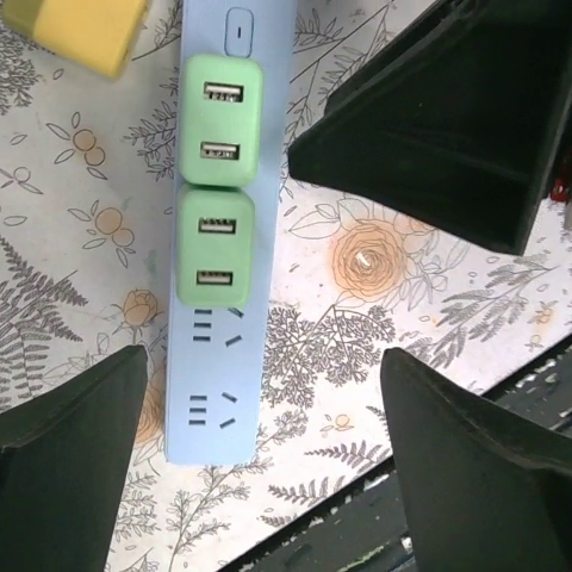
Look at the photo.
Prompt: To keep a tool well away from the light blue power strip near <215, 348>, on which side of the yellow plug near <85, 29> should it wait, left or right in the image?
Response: Left

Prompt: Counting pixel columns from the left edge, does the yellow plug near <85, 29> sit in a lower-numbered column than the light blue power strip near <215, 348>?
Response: Yes

